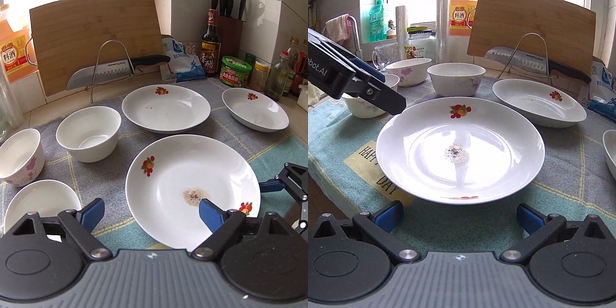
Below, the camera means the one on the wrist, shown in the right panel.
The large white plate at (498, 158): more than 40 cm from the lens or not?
no
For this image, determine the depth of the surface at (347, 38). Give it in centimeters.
53.2 cm
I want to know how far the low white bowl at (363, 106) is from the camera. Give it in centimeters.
23.7 cm
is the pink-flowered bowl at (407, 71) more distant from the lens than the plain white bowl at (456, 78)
yes
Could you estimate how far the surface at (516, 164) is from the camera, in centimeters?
18.3 cm
